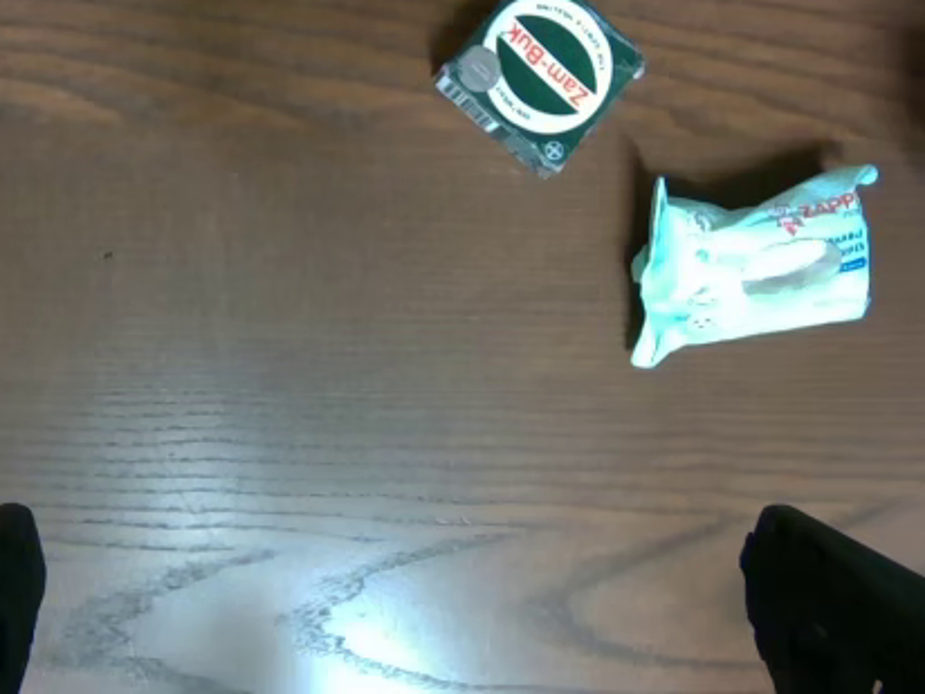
How far past the fingertips, in the pointing direction, is the dark green Zam-Buk packet, in mm? A rough figure will do. Digits only. 235
In the end effector's frame, what is the left/right and up/down move toward the dark green Zam-Buk packet, in mm? A rough figure will do. Digits only. Count right and down as positive. (+62, -20)
